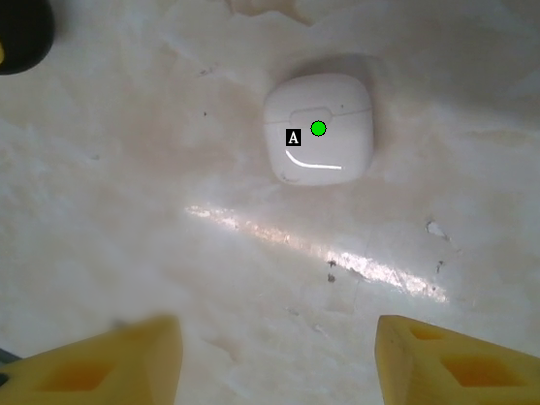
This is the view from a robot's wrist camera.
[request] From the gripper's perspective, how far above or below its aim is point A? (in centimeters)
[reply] Roughly 3 cm up.
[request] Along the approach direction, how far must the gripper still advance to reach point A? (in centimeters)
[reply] That'd be 8 cm.
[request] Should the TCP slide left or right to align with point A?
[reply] For point A, it's right.
